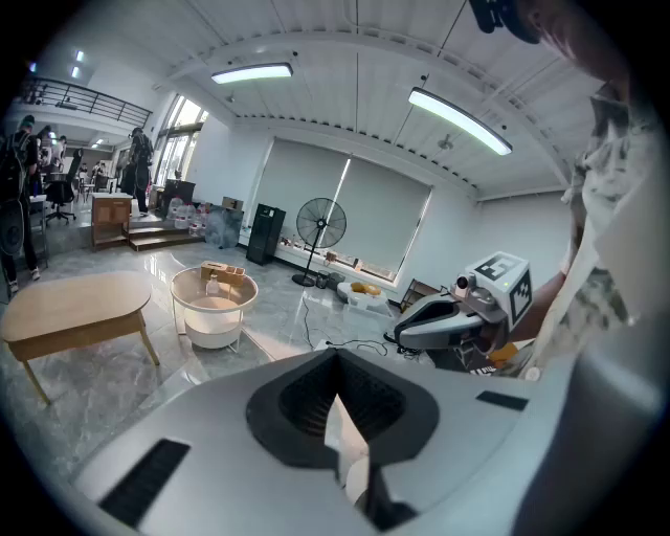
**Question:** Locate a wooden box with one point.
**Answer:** (232, 278)

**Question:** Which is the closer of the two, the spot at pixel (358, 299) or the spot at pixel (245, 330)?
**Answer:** The spot at pixel (245, 330)

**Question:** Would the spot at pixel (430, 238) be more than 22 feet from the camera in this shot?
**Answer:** No

